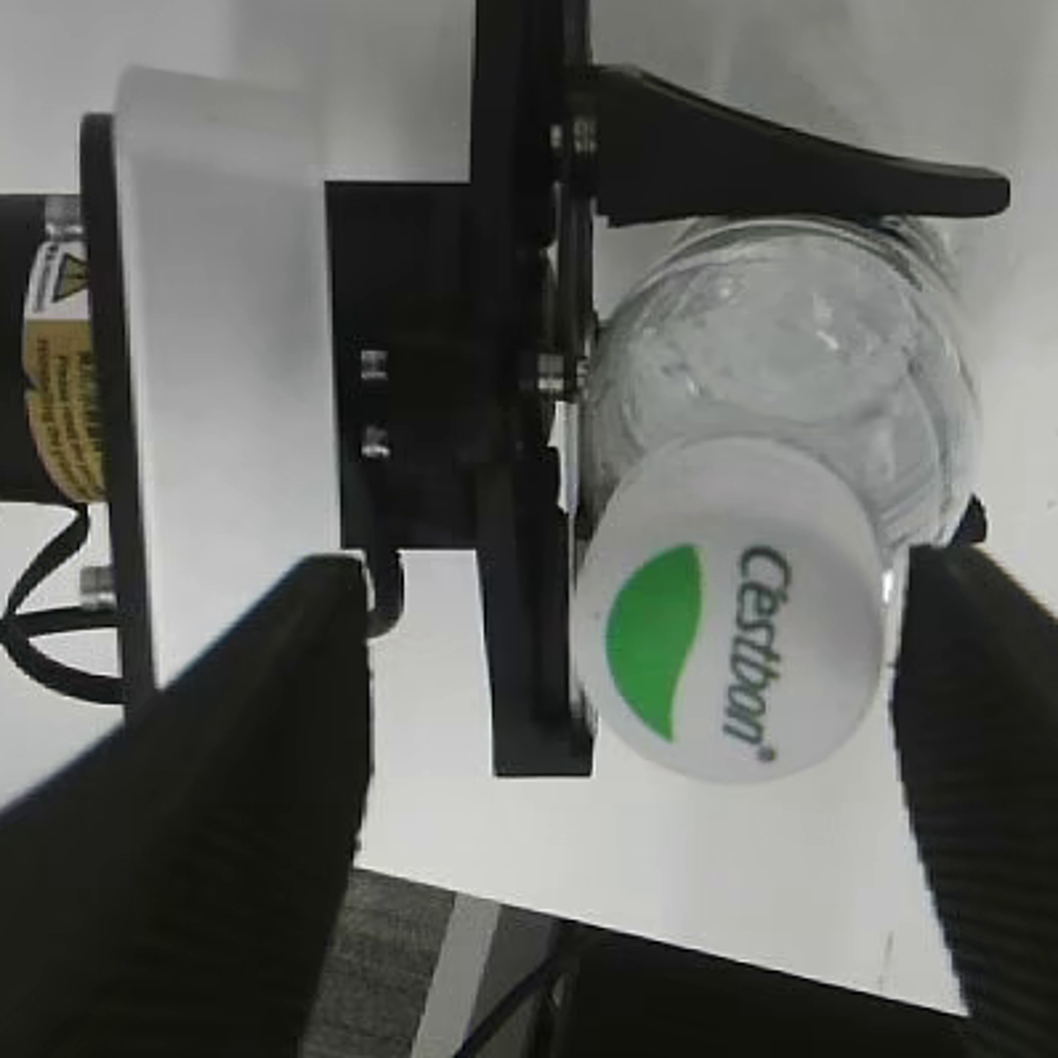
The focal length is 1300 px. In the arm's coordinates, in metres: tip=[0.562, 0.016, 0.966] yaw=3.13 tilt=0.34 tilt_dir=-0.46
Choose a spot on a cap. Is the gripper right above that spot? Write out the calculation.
Cap: pixel (729, 634)
Going straight down, the gripper lands at: (664, 600)
Gap right in the image ≈ 0.007 m
Gap up in the image ≈ -0.003 m
Image right, in the arm's axes = (cos(yaw), sin(yaw)) = (cos(3.13), sin(3.13)) = (-1.000, 0.012)
Image up, in the arm's axes = (-sin(yaw), cos(yaw)) = (-0.012, -1.000)
Move = gap right × image right + gap up × image up = 0.007 × (-1.000, 0.012) + (-0.003) × (-0.012, -1.000) = (-0.007, 0.003) m
New position = tip + move = (0.562, 0.016) + (-0.007, 0.003) = (0.555, 0.019) m
Distance to move = √((-0.007)² + 0.003²) = 0.008 m
Lined up (within 0.02 m)? 0.008 < 0.02, so yes
